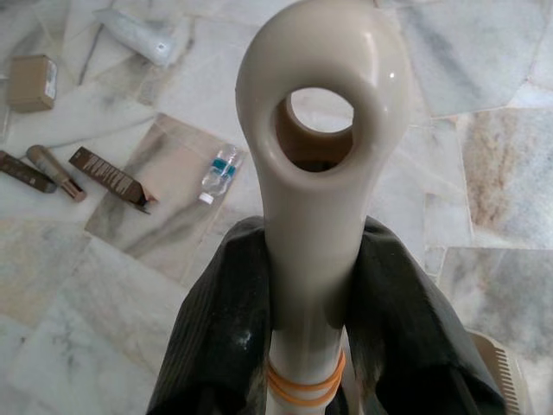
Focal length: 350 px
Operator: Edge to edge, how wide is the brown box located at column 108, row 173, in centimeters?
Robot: 4.7 cm
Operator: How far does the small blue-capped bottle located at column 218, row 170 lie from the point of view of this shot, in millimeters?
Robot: 720 mm
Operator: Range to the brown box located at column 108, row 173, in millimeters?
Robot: 734 mm
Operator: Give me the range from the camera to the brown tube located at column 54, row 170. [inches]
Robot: 29.9 in
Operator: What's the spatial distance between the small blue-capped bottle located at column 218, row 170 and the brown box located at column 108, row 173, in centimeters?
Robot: 23.4 cm
